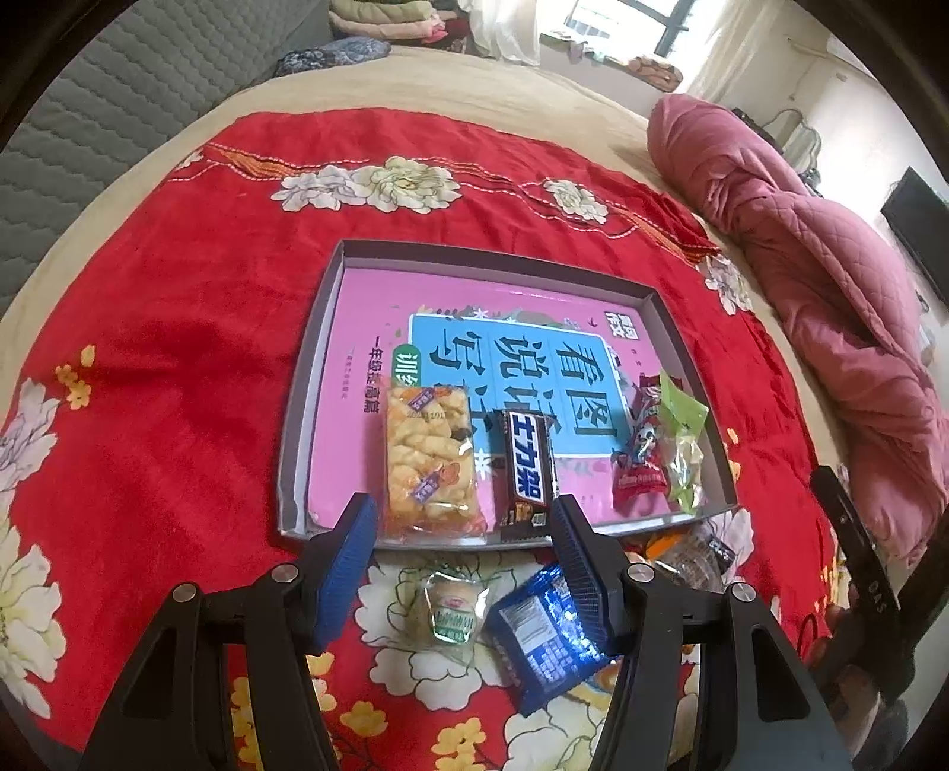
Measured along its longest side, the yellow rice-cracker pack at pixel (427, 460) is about 8.1 cm.
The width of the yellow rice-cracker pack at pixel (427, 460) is 4.5 cm.
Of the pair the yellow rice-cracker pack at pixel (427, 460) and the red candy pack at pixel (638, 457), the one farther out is the red candy pack.
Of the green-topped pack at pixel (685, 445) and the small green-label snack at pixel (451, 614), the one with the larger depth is the green-topped pack.
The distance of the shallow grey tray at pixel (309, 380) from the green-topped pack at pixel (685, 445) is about 25.5 cm.
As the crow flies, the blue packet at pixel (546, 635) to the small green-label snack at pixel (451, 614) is 5.3 cm.
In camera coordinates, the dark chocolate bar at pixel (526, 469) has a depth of 20.6 cm.
